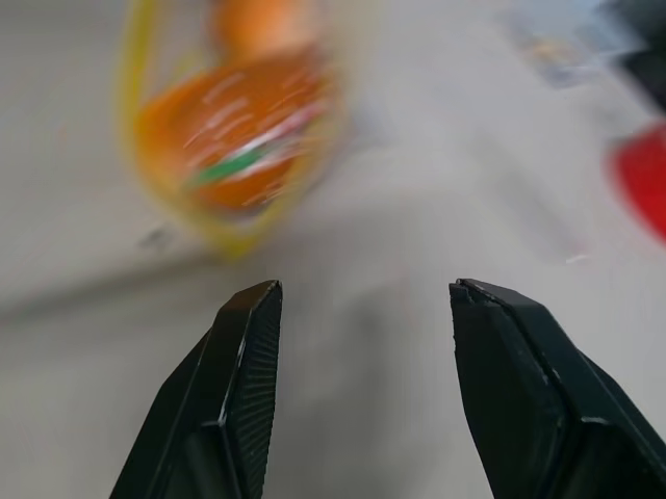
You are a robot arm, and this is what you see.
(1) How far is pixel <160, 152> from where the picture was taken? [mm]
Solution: 149 millimetres
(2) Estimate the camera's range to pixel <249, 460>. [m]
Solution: 0.067 metres
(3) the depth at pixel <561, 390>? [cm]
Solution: 6.0 centimetres
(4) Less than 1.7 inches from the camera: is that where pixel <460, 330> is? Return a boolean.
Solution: false
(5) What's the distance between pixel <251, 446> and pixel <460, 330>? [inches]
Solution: 2.0 inches
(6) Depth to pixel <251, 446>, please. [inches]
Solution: 2.7 inches
